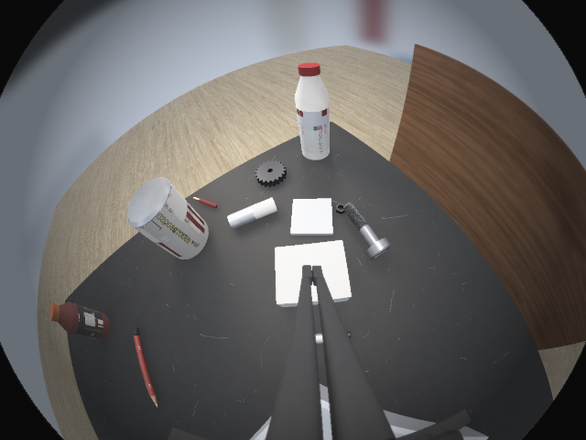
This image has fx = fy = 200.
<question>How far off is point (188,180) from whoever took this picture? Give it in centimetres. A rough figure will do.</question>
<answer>~157cm</answer>
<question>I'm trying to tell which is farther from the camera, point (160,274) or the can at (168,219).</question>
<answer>point (160,274)</answer>
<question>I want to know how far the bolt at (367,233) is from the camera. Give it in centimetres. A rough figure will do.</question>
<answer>~23cm</answer>
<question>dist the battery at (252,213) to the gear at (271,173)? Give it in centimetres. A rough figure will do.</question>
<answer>~8cm</answer>
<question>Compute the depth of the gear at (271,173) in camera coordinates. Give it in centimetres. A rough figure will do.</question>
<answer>~31cm</answer>
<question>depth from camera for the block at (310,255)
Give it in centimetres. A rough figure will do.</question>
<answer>~21cm</answer>
